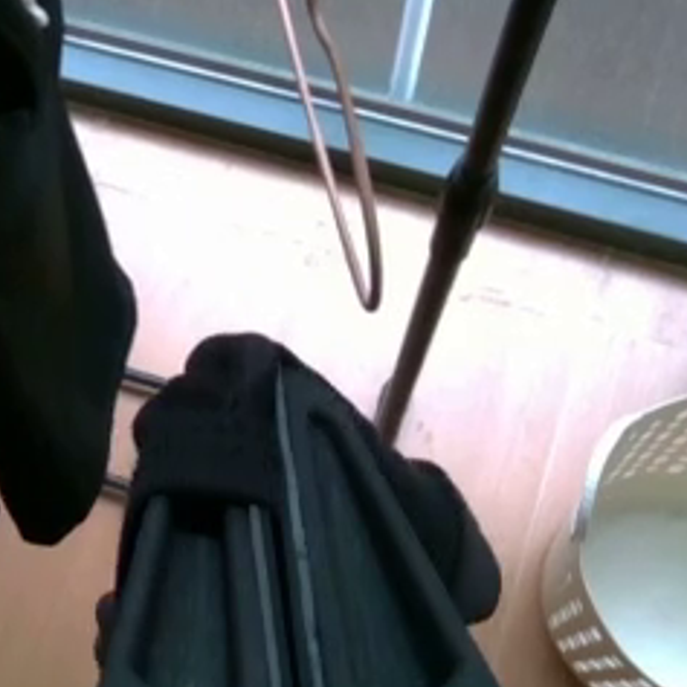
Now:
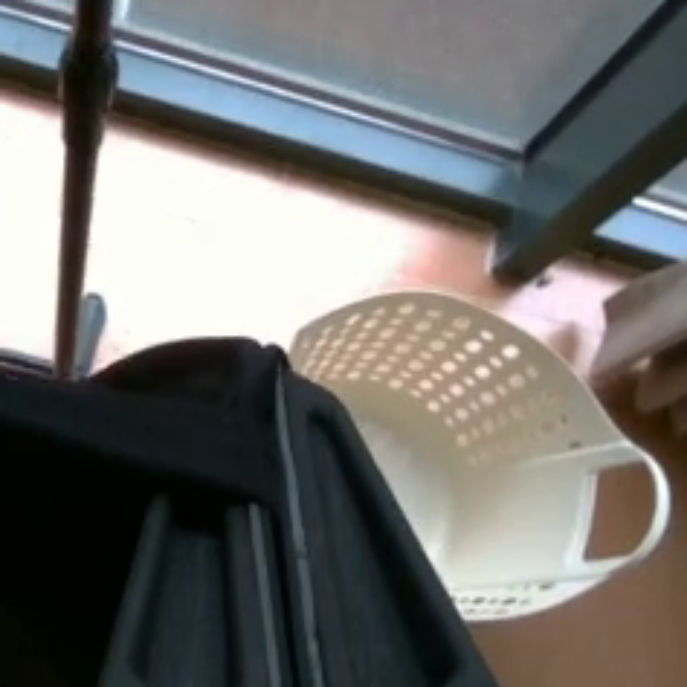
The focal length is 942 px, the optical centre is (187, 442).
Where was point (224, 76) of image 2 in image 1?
[543, 161]
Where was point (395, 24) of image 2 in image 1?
out of view
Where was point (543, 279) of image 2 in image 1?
out of view
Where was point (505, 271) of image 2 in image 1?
out of view
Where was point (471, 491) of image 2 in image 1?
out of view
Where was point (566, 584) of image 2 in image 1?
out of view
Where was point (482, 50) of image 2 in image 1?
out of view
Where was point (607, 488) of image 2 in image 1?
out of view
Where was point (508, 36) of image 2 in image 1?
out of view
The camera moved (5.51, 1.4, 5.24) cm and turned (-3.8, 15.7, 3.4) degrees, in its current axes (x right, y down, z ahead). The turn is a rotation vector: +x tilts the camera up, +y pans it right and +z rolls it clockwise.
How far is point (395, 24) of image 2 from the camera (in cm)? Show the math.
Match in image 1: out of view, so can't triangulate
Estimated depth ≈ 125.6 cm
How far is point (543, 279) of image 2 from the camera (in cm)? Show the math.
Match in image 1: out of view, so can't triangulate
Estimated depth ≈ 148.2 cm
